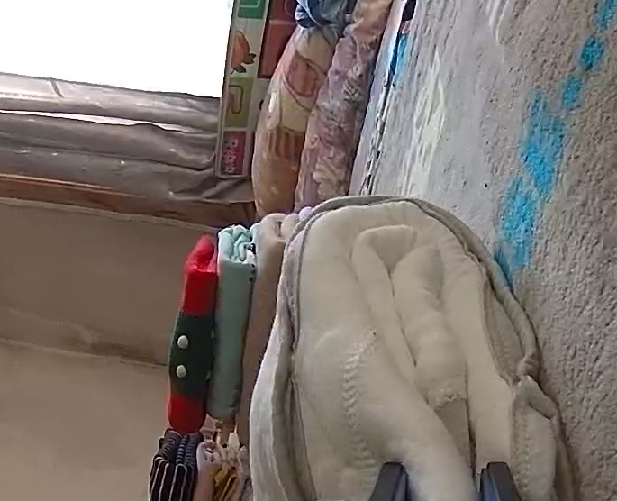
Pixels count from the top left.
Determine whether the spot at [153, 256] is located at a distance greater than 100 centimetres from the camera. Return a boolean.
True
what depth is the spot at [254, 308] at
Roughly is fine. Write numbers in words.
Seventy centimetres
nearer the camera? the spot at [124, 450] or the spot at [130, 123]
The spot at [130, 123]
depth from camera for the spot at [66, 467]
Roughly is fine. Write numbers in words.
Two hundred thirty-one centimetres
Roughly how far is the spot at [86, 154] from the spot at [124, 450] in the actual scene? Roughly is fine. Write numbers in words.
One hundred nine centimetres
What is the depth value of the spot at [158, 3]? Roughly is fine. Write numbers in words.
One hundred ninety-two centimetres
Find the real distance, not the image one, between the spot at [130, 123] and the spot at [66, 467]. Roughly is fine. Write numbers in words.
One hundred twenty-six centimetres
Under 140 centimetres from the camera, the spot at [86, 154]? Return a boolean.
False
